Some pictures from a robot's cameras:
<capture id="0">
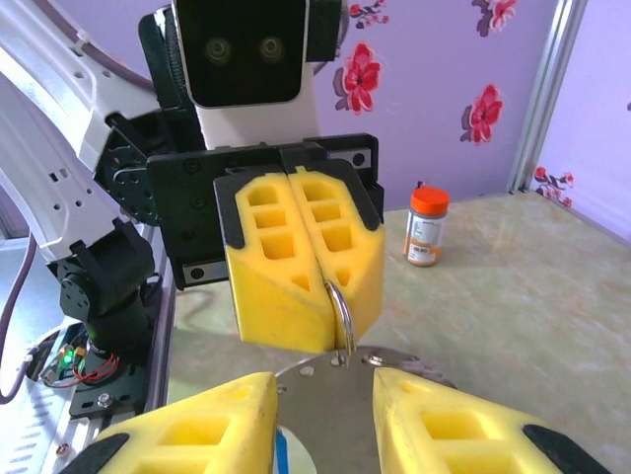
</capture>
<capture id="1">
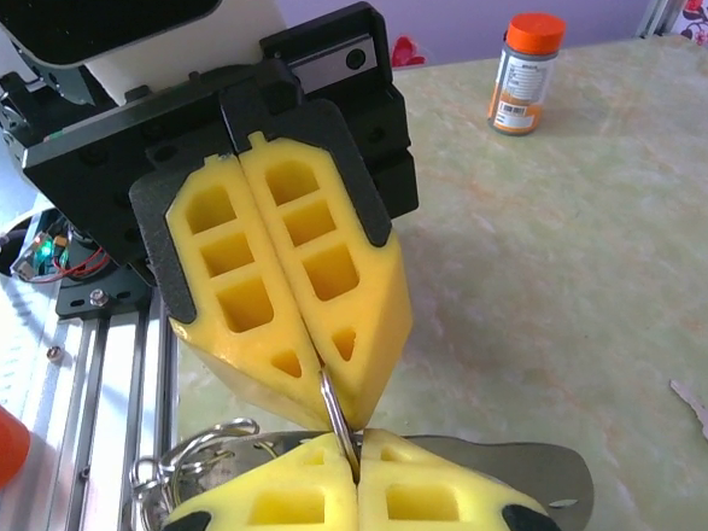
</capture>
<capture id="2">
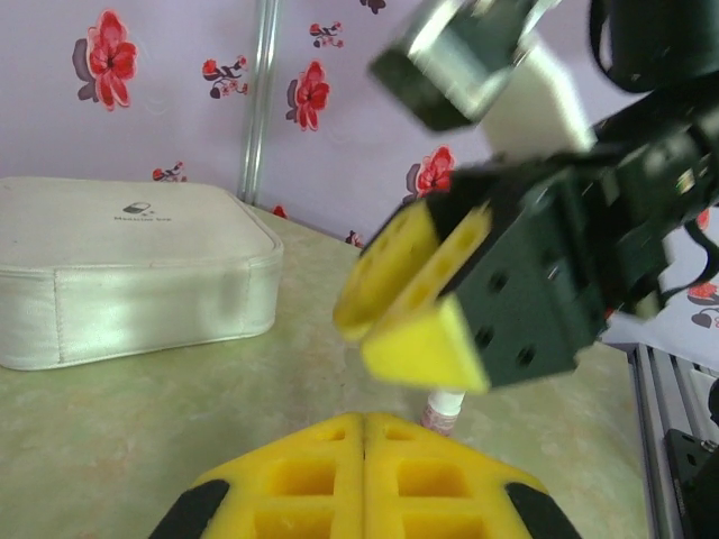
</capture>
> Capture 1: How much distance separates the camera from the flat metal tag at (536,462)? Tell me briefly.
Looks like 11.1 in.
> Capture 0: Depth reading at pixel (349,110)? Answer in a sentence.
It's roughly 27.7 in from the lens.
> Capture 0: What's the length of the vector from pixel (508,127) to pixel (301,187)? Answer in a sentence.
That's roughly 31.5 in.
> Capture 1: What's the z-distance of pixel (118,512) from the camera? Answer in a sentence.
Pixel (118,512) sits about 10.6 in away.
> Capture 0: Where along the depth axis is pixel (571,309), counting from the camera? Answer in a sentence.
I'd estimate 19.5 in.
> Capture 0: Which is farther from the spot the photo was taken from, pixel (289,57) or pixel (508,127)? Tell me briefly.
Pixel (508,127), by depth.
